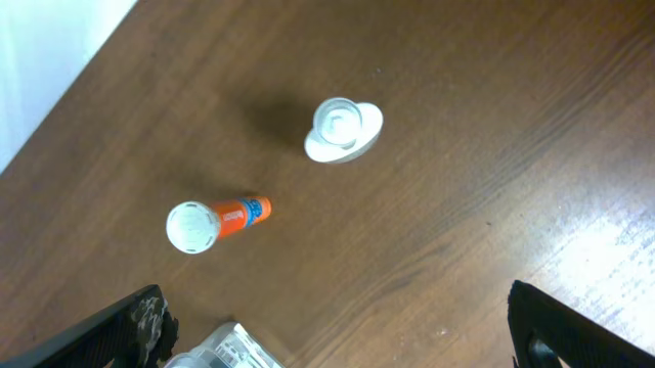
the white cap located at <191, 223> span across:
0.03 metres
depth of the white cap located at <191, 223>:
0.22 metres
